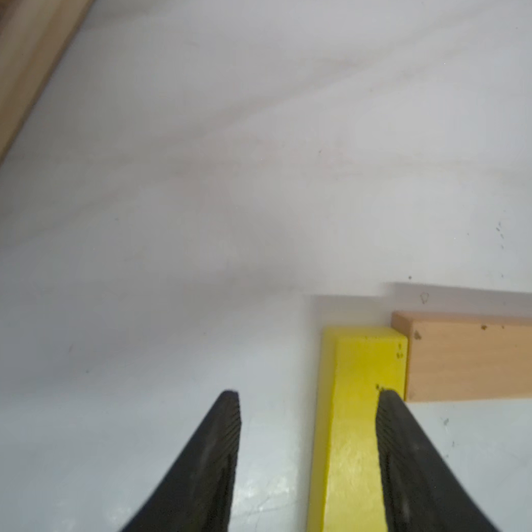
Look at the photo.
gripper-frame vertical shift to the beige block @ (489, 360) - 2 cm down
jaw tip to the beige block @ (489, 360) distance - 8 cm
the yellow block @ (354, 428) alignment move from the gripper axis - 2 cm right, then 3 cm down
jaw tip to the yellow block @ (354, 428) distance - 3 cm
